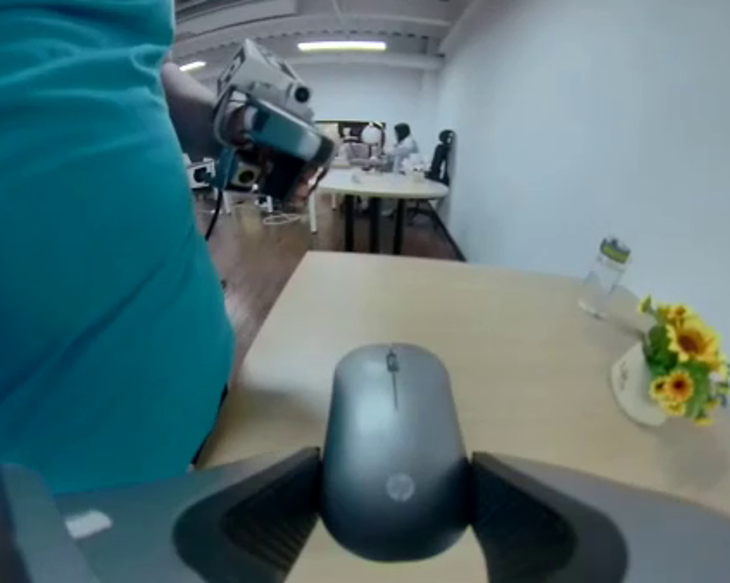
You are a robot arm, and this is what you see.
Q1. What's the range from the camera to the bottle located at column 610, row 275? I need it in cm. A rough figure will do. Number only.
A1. 42

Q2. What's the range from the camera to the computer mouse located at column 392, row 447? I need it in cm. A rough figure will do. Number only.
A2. 8

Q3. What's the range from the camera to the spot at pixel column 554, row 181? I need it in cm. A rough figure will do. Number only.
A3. 106

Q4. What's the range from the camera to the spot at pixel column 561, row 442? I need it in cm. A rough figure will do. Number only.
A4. 23

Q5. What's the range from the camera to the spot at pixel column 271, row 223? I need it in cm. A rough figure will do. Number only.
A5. 330

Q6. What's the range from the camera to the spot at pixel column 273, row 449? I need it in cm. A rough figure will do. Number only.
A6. 24

